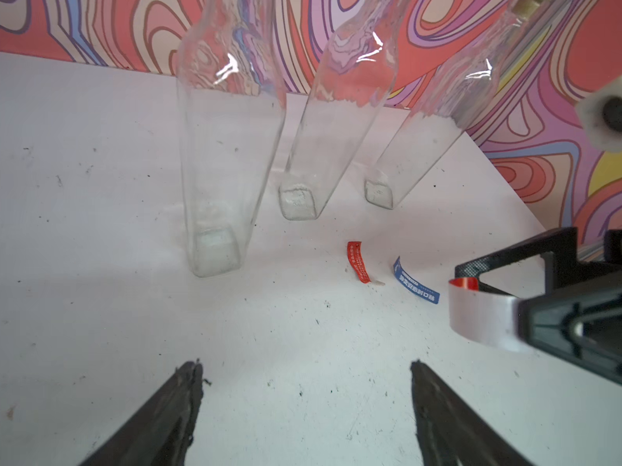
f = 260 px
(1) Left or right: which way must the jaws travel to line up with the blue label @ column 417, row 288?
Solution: Right.
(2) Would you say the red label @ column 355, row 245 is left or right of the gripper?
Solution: Right.
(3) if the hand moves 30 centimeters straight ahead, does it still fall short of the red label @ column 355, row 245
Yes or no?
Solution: No.
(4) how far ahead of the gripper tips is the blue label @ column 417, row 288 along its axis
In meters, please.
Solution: About 0.215 meters.
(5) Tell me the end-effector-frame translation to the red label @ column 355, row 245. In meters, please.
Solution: 0.073 meters to the right; 0.089 meters down; 0.241 meters forward.
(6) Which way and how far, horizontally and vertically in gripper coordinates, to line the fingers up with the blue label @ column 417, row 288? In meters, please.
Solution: 0.156 meters to the right; 0.137 meters down.
